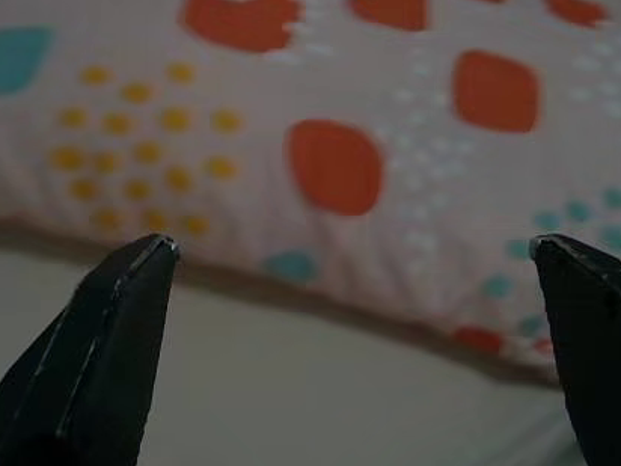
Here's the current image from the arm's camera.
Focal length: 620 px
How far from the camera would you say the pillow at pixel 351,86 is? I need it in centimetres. Its depth is about 36.3 cm.
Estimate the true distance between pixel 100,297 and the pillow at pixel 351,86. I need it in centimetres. roughly 29.9 cm
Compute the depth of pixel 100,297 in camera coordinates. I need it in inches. It's 3.3 in away.
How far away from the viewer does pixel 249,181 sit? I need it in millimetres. About 343 mm.
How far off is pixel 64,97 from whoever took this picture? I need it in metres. About 0.343 m.
